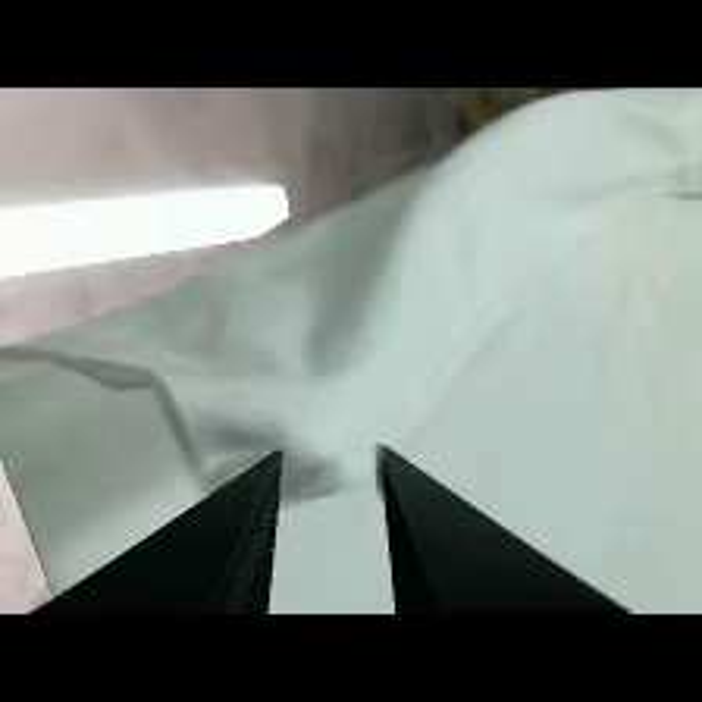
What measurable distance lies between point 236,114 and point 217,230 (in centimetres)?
5.3

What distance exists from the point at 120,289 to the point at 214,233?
0.166ft

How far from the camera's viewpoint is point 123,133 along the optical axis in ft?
1.002

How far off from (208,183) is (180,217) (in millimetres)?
20

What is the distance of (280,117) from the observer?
1.146ft

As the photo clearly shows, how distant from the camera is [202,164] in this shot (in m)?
0.325

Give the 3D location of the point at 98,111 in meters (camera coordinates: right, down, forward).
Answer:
(-0.091, -0.100, 0.299)

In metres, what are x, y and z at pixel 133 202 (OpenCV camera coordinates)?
(-0.080, -0.066, 0.309)

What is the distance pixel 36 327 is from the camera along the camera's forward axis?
28.7 centimetres

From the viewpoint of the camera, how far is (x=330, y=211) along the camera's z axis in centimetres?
36.6

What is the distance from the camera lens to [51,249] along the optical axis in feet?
0.954

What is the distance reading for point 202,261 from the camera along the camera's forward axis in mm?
327

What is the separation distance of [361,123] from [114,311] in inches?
6.42

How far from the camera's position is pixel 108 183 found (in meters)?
0.301

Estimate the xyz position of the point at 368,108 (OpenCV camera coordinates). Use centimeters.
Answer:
(2.1, -13.0, 38.2)

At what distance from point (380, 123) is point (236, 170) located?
9.3cm

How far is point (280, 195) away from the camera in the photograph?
0.351 m

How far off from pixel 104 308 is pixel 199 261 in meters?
0.047
